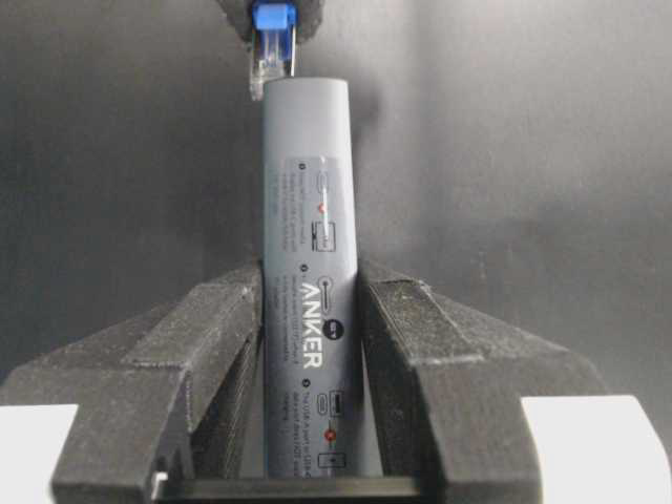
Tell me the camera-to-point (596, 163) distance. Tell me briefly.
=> The camera is 22.6 centimeters from point (596, 163).
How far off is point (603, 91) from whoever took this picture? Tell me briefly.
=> About 22.8 centimeters.
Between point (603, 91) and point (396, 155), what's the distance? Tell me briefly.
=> Close to 7.5 centimeters.
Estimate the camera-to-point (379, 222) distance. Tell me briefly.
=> Depth: 22.3 centimeters.
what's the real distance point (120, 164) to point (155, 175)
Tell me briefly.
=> ~1.2 centimeters
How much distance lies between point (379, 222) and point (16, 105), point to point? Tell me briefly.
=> About 12.6 centimeters, straight-line.
